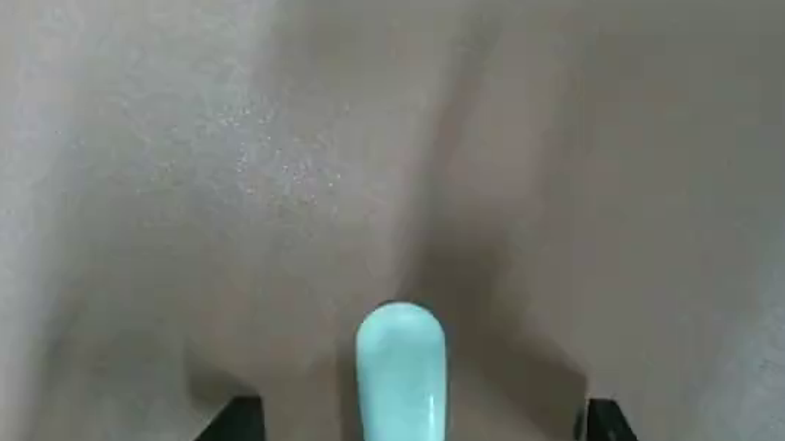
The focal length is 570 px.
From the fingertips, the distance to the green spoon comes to 1.9 centimeters.
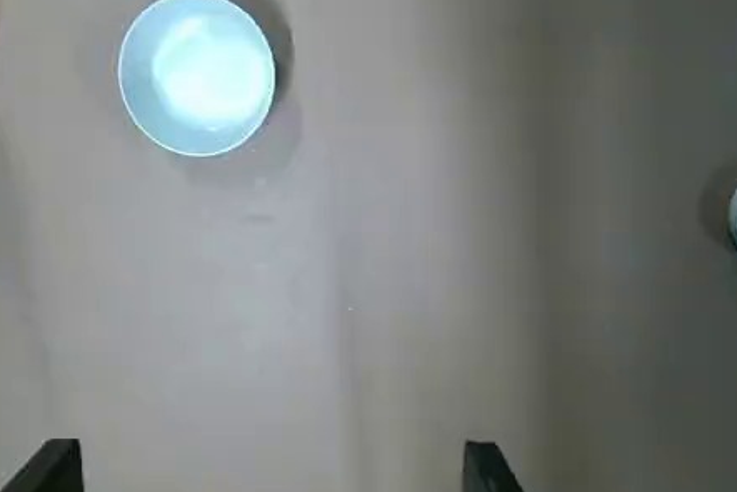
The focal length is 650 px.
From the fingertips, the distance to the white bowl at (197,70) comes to 41.7 centimeters.
